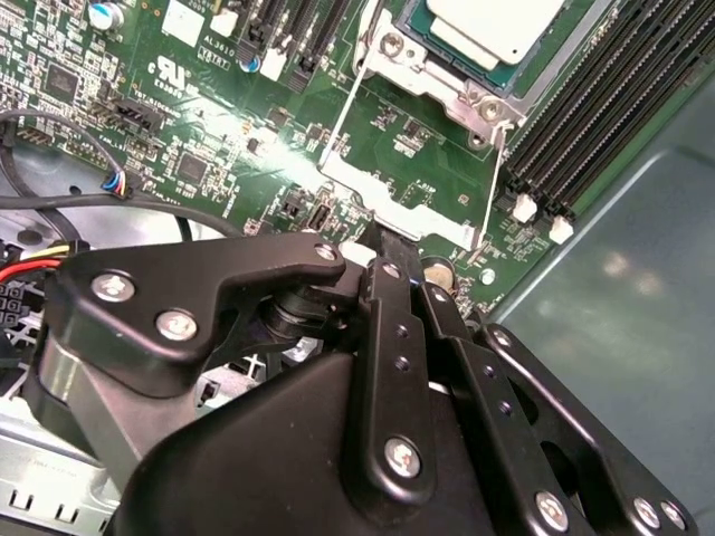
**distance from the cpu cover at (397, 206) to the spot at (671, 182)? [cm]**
10.6 cm

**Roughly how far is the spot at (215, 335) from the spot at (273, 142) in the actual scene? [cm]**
13.1 cm

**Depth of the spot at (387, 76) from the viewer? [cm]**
16.7 cm

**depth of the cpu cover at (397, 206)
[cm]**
18.8 cm

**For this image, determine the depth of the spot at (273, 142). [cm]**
18.8 cm

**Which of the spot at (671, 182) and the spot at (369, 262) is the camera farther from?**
the spot at (671, 182)

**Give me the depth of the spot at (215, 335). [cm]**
7.4 cm

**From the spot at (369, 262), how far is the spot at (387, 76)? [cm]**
8.1 cm

